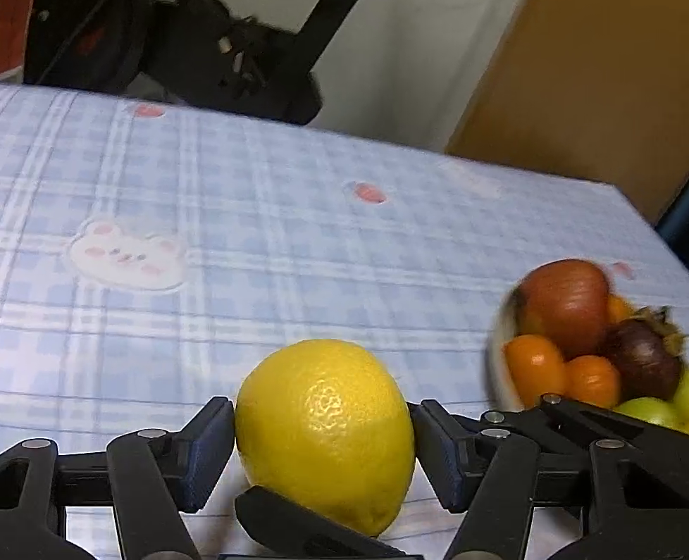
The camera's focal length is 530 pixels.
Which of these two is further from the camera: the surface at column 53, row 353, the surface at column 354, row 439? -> surface at column 53, row 353
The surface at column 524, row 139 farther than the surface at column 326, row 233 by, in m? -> 0.313
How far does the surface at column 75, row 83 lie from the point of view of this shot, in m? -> 1.043
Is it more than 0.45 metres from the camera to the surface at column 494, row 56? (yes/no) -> Yes.
